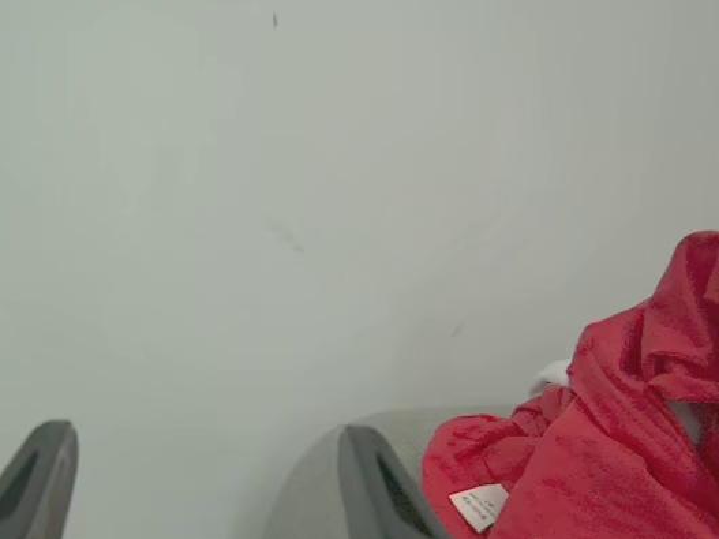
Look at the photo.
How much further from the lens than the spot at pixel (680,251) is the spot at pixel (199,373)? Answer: 26.9 centimeters
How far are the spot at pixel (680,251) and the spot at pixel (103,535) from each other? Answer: 57.6 centimeters
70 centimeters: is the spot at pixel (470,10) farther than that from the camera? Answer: No
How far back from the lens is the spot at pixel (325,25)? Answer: 54.3 centimeters
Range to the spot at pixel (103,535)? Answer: 63.0 centimeters
